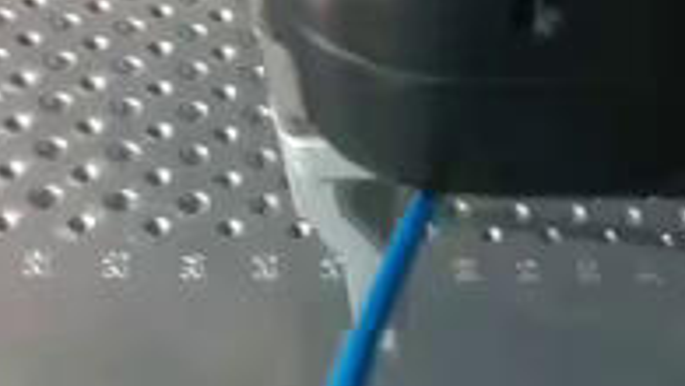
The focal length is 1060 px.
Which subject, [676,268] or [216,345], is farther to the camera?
[676,268]

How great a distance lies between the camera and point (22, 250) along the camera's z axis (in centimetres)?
30.9

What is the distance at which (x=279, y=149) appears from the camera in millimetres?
351

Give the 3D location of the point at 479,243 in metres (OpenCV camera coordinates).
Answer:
(0.042, 0.016, 0.331)

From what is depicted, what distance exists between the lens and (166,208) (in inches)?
12.83

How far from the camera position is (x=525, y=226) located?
0.339 m

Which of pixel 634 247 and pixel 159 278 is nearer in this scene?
pixel 159 278

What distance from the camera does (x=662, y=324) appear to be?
31.6cm

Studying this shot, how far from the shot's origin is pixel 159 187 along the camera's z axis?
33.2 cm

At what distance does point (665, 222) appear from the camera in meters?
0.348

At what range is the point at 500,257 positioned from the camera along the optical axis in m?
0.328

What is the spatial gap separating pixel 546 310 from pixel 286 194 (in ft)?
0.287

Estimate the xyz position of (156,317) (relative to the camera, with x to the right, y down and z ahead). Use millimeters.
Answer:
(-50, 34, 298)

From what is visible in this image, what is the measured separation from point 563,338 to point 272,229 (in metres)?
0.093

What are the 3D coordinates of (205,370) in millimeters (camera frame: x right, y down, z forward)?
(-36, 47, 288)

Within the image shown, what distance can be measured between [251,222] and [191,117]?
2.03 inches

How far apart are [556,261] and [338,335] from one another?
3.01 inches

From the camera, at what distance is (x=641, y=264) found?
1.094 ft

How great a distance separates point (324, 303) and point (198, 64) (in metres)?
0.108

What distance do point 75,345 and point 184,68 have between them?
0.118m
